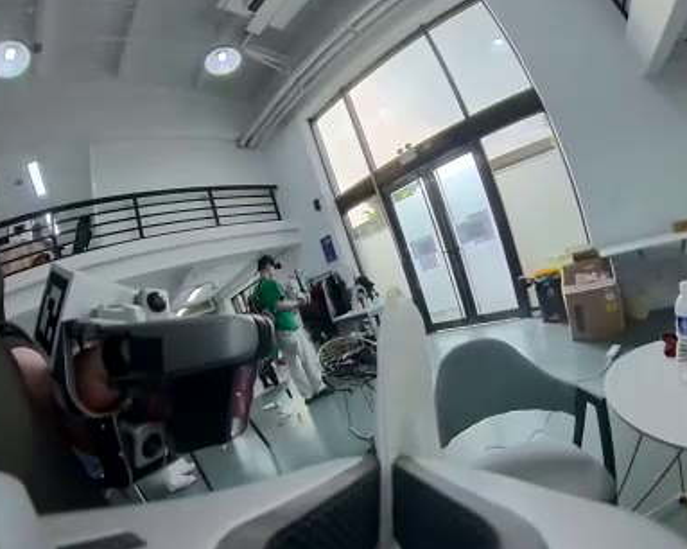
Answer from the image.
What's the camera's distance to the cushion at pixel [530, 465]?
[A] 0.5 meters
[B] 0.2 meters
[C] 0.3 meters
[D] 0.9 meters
A
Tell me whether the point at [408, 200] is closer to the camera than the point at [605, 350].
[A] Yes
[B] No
B
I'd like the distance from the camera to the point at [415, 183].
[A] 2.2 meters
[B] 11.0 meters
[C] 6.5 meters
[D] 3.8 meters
D
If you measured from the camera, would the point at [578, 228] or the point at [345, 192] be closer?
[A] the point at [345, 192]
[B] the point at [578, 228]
B
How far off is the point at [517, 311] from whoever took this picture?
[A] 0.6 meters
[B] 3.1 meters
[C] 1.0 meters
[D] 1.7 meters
B
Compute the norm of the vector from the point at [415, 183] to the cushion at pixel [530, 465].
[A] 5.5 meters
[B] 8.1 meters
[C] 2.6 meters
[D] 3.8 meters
D
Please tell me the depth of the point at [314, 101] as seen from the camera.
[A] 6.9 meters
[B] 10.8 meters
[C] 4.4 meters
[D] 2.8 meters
C
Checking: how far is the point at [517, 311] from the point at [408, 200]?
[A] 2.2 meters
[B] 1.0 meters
A
